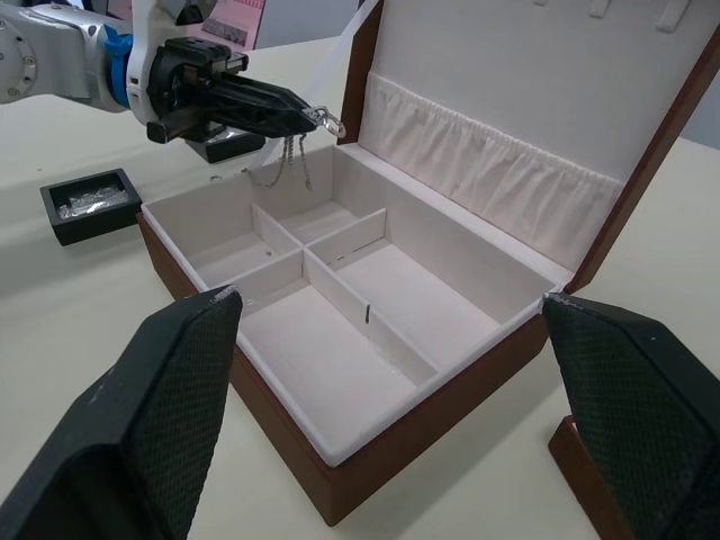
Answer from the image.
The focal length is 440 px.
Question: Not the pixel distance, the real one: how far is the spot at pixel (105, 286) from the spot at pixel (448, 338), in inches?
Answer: Straight line: 9.6 inches.

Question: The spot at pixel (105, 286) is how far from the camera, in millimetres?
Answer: Approximately 312 millimetres.

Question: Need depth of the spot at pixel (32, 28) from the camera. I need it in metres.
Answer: Approximately 0.275 metres.

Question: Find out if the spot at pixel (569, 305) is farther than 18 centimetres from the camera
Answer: No.

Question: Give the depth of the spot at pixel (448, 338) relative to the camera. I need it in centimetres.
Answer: It's 28.0 centimetres away.

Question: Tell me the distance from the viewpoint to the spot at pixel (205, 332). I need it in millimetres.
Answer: Maybe 78 millimetres.

